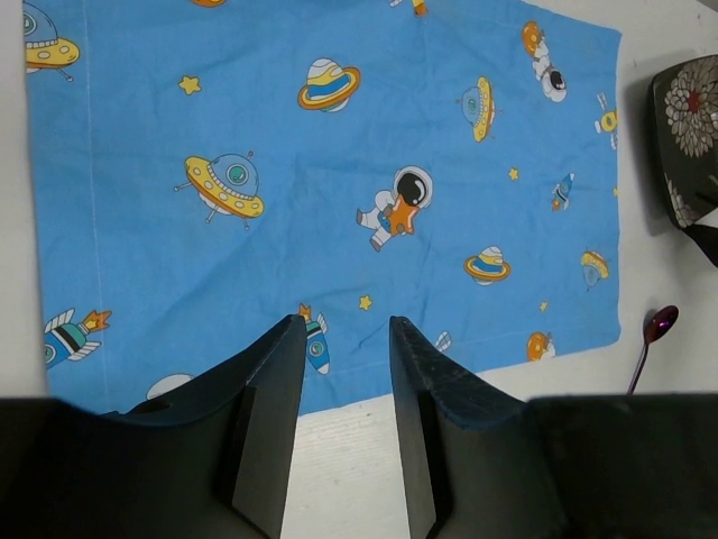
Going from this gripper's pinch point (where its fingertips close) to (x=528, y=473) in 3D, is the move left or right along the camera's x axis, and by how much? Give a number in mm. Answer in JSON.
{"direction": "right", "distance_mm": 20}

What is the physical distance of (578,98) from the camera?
471 mm

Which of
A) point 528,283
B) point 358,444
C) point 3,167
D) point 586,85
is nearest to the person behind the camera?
point 3,167

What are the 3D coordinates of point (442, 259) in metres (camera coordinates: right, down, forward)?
(0.070, -0.014, 0.381)

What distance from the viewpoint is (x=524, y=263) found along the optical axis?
1.419 feet

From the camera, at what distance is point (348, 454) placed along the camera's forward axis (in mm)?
345

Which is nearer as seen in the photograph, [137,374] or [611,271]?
[137,374]

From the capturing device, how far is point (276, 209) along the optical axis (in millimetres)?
308

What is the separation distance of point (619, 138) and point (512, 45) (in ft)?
0.637

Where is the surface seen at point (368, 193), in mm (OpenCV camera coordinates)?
(5, -64, 343)

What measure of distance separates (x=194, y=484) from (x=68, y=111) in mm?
267

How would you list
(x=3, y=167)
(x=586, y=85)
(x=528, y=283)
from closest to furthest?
1. (x=3, y=167)
2. (x=528, y=283)
3. (x=586, y=85)

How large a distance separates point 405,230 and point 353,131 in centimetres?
8.8

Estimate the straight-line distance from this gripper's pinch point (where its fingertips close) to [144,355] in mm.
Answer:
179

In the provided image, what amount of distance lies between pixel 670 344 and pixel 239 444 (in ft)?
2.199

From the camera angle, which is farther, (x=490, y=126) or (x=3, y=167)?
(x=490, y=126)

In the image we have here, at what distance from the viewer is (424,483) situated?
7.1 centimetres

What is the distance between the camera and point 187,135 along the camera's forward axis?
10.93 inches

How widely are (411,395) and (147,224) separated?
0.774 feet

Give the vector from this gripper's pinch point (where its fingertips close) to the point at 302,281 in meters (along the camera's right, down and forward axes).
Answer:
(-0.037, -0.012, 0.169)

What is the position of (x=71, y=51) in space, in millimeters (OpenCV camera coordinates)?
(-166, -128, 247)

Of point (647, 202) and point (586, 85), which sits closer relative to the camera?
point (586, 85)

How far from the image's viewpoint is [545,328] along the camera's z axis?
0.454 metres

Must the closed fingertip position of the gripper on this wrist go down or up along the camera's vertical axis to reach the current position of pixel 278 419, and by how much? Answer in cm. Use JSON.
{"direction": "down", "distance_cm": 1.8}

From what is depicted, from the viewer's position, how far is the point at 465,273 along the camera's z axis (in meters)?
0.394

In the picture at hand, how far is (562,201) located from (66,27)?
43.9 cm

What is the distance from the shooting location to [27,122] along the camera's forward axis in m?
0.239
